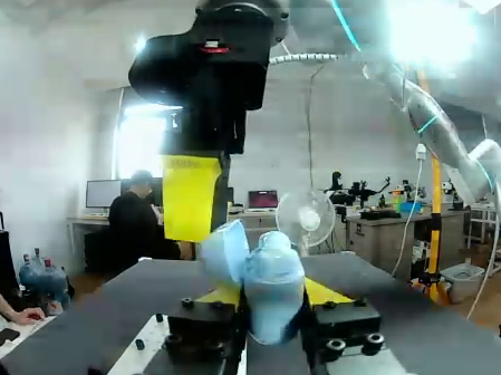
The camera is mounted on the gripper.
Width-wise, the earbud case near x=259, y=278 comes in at 2 centimetres.
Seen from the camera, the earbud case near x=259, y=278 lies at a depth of 8 centimetres.
